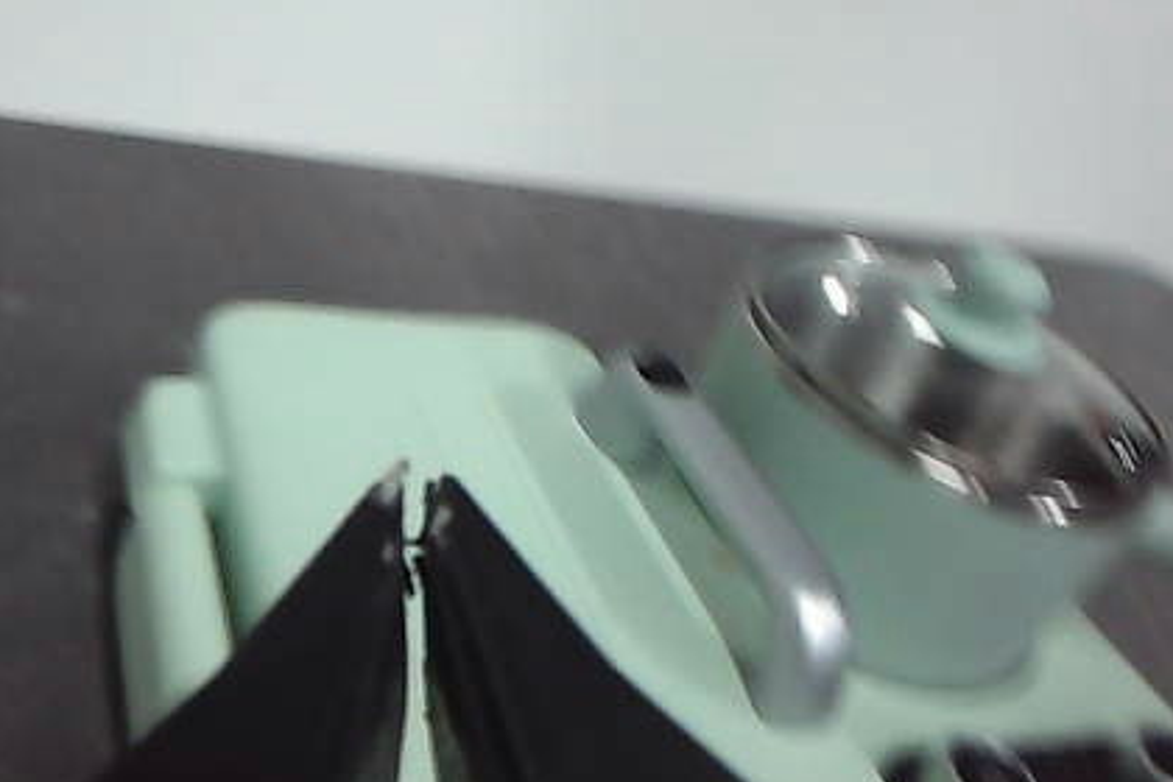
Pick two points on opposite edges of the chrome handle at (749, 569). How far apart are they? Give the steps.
Physical size ≈ 13.3 cm
Edge pixels: (620, 356), (831, 702)
Size in the image = √((831 − 620)² + (702 − 356)²) = 405 px
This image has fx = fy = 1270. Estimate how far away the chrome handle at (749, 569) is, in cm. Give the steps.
Depth = focal length × physical size / size in the image = 1270 × 13.3 / 405 = 41.7 cm
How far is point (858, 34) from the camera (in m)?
0.890
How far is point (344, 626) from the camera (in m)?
0.090
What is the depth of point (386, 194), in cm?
79.0
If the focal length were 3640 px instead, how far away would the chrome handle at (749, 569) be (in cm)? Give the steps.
Depth = focal length × physical size / size in the image = 3640 × 13.3 / 405 = 119.5 cm
